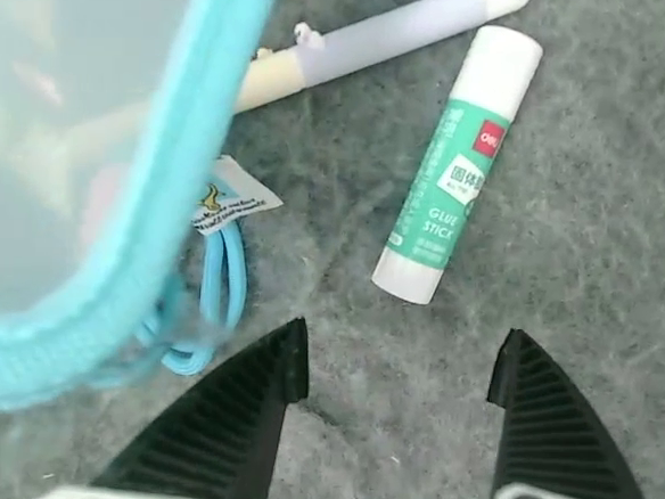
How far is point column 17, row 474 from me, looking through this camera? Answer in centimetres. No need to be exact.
It's roughly 18 centimetres from the lens.

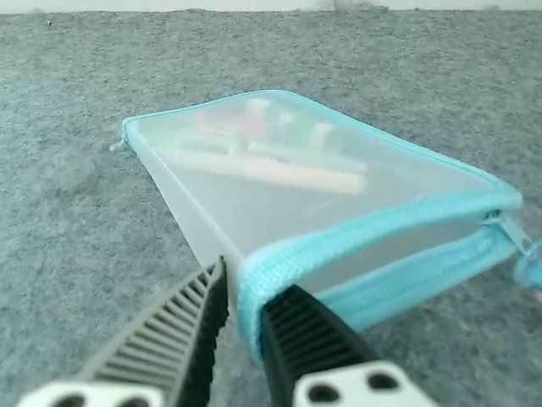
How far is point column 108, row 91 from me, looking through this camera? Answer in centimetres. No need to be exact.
It's roughly 31 centimetres from the lens.

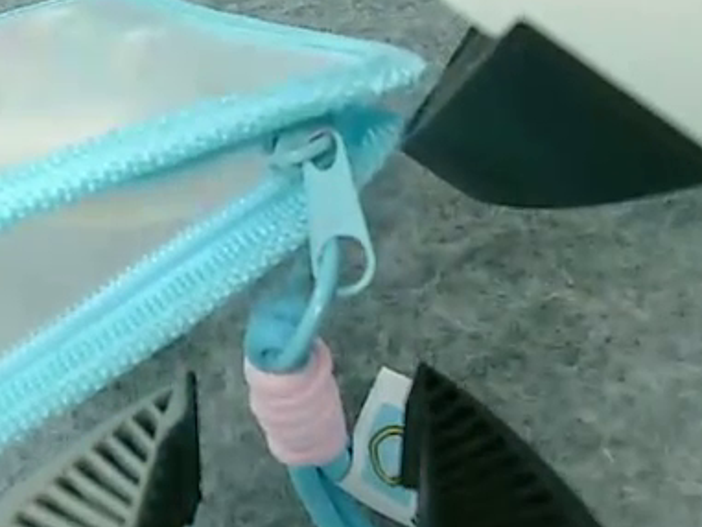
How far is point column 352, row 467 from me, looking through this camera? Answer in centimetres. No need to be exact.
It's roughly 19 centimetres from the lens.

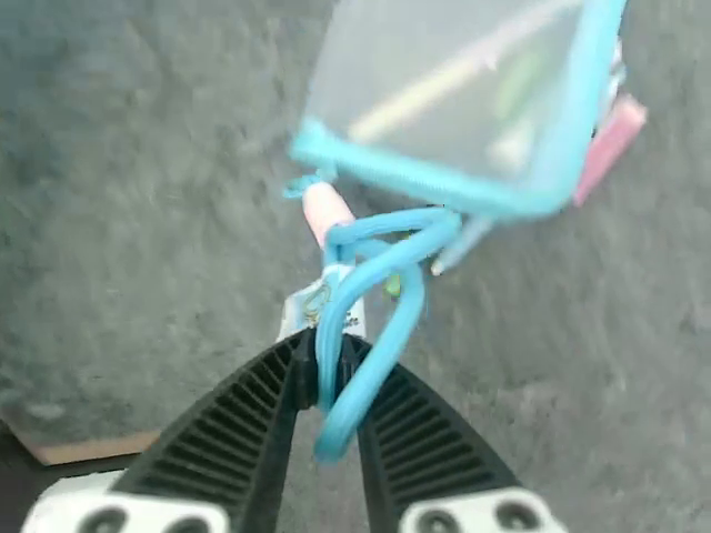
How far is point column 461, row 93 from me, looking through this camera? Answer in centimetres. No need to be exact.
It's roughly 25 centimetres from the lens.

